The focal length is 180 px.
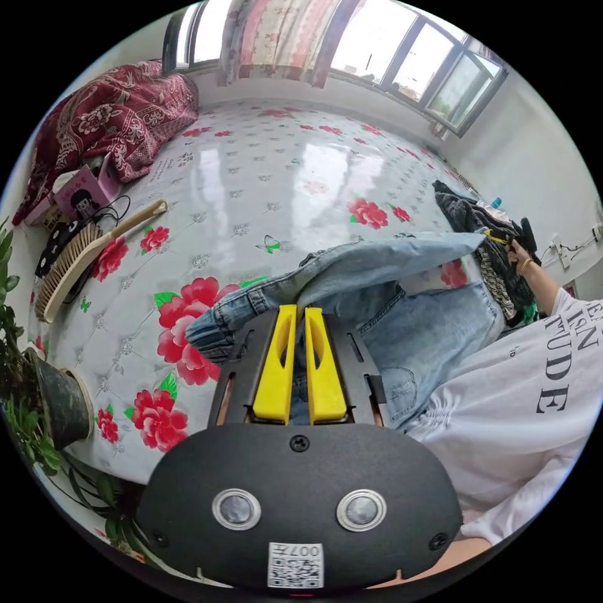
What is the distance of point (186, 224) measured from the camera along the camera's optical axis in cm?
33.8

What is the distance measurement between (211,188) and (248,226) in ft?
0.652

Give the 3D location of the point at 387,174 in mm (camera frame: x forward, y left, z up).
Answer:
(619, -378, 593)

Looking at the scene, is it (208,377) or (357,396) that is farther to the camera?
(208,377)

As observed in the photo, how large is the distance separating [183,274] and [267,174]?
39.3cm

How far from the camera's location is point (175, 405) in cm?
22.6

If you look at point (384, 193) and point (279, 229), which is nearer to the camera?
point (279, 229)

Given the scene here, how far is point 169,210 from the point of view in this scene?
341mm

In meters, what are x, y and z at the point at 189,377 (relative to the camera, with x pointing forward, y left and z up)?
(0.249, 0.196, -0.123)

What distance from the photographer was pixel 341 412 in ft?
0.200

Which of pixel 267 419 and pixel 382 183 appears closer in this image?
pixel 267 419

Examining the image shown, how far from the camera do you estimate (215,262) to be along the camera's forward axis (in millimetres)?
323

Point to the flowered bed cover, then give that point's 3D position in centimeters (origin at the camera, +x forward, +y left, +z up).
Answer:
(264, 169), at (45.6, 12.5, 43.3)

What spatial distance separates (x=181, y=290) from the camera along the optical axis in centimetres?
29.0

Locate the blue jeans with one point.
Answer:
(377, 264)

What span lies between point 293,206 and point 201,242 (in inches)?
9.70

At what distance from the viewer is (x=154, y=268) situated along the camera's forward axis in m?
0.290

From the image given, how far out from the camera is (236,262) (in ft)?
1.092

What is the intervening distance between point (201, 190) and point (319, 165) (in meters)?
0.414
